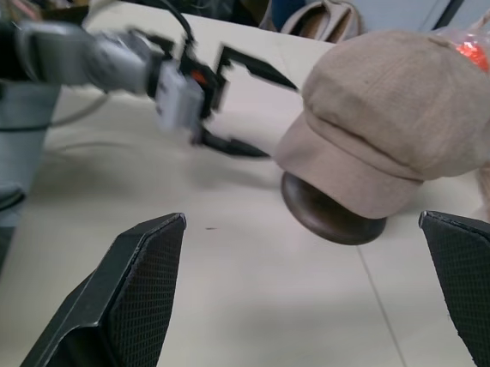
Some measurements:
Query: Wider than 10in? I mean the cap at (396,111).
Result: No
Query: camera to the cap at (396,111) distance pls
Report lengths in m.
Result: About 0.301m
